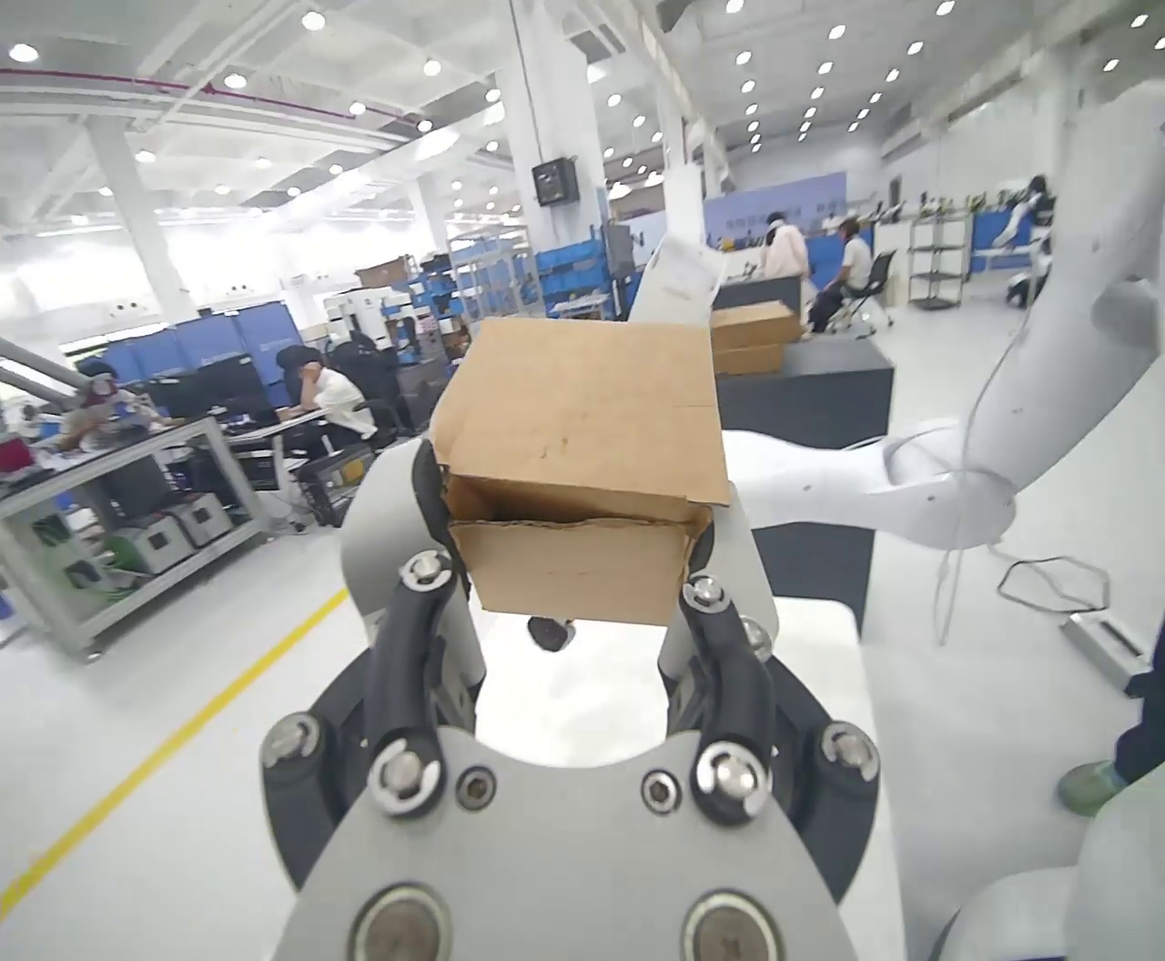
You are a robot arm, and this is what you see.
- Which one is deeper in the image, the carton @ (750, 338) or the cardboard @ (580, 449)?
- the carton
